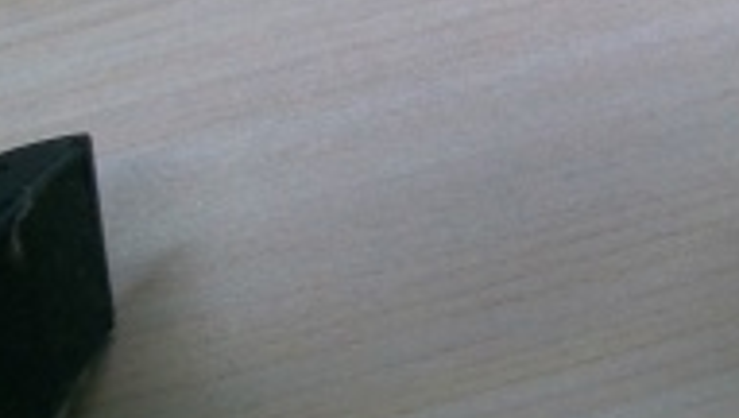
For this image, determine the depth of the spot at <21, 253>. Use cm. Reply in plain English.
It's 7.6 cm away.
does the camera sit more than 9 cm from the spot at <582, 83>
(yes/no)
yes
From the camera, how far is the spot at <176, 369>? Use cm. Reply in plain English.
Estimated at 10.2 cm.
How distant is the spot at <21, 253> from the spot at <713, 257>? Use cm. Reply in plain English.
Roughly 7.6 cm in a straight line.
From where this photo was taken, how far away is the spot at <667, 52>? Use cm. Reply in plain English.
I'd say 10.8 cm.
